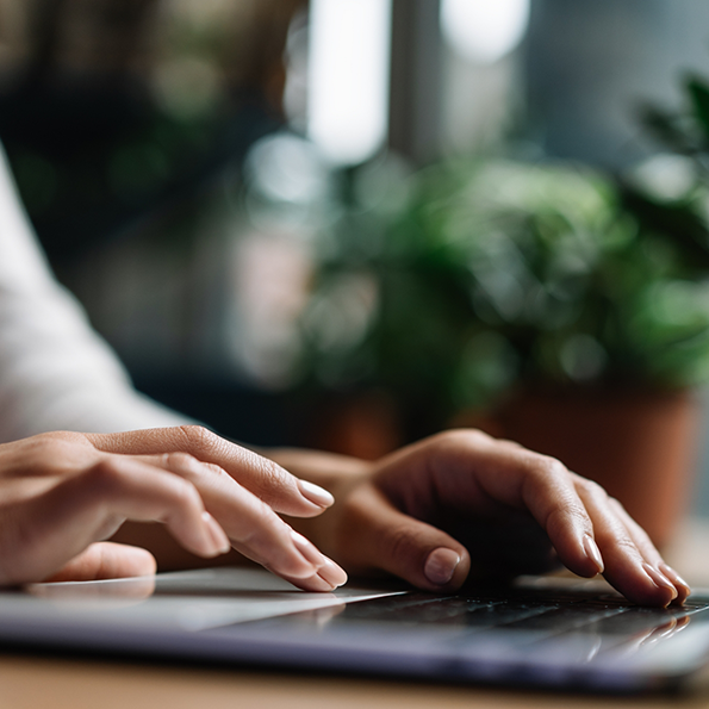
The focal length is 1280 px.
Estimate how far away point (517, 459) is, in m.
0.50
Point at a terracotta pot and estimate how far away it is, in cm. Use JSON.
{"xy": [616, 445], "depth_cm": 84.3}
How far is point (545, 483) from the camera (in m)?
0.48
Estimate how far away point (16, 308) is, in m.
0.74
